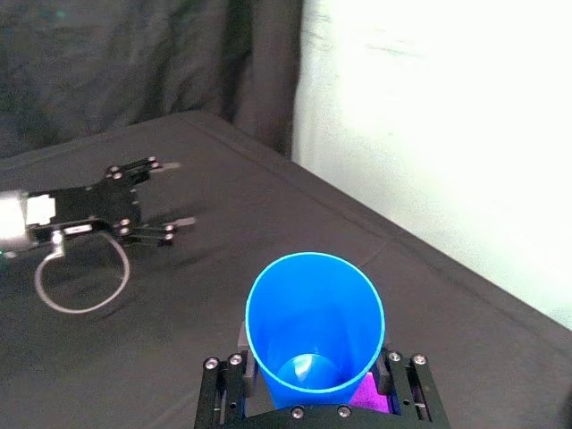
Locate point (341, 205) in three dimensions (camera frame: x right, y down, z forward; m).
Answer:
(0.085, -0.024, 0.570)

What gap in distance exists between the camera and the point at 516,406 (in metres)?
0.334

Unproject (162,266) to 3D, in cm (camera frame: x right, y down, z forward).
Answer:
(-16.5, 6.1, 45.7)

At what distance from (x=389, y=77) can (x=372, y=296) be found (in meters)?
0.697

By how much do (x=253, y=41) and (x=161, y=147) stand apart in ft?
1.079

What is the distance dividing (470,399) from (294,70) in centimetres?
71.2

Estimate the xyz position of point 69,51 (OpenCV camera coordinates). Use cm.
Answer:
(-40.2, -30.9, 63.7)

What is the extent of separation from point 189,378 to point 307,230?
258 millimetres

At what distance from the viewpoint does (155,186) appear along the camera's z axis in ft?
1.951

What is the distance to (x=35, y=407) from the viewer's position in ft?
1.049

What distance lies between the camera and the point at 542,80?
539 mm

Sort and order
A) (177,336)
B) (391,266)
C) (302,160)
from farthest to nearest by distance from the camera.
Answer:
(302,160) → (391,266) → (177,336)

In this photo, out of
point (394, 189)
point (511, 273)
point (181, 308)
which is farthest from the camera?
point (394, 189)

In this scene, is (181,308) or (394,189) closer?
(181,308)

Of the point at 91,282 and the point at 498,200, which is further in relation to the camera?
the point at 498,200

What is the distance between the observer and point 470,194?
70.6 centimetres

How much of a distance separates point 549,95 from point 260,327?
607mm

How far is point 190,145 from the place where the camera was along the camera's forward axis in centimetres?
71.0

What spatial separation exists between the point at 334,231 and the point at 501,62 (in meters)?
0.400

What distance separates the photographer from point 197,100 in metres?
0.824

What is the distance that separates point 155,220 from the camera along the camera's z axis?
1.727 feet

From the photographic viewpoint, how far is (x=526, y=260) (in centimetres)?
66.8

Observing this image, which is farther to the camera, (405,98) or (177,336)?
(405,98)
